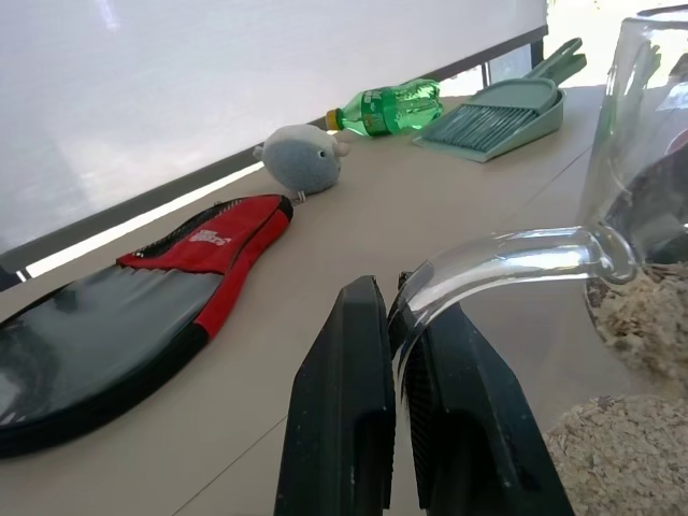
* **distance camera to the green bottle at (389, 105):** 21.6 in
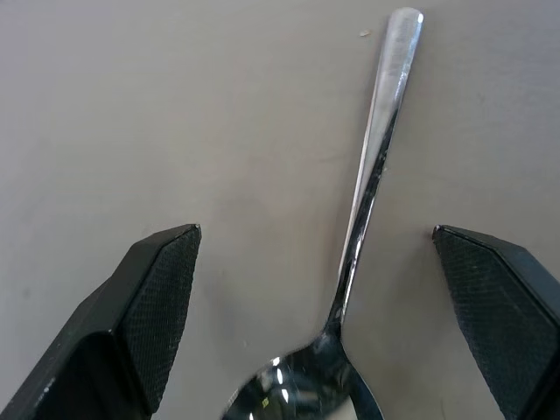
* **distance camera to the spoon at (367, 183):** 4.2 in
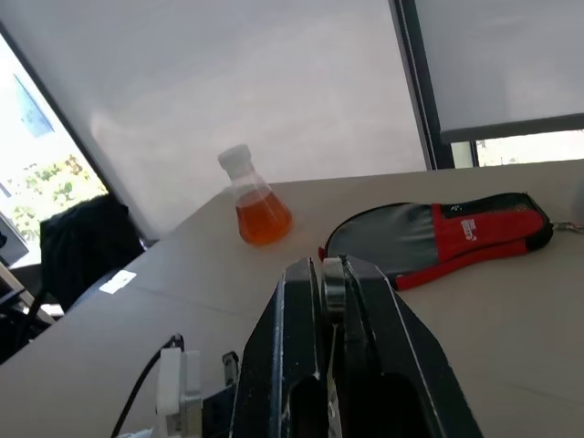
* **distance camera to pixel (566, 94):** 23.9 in
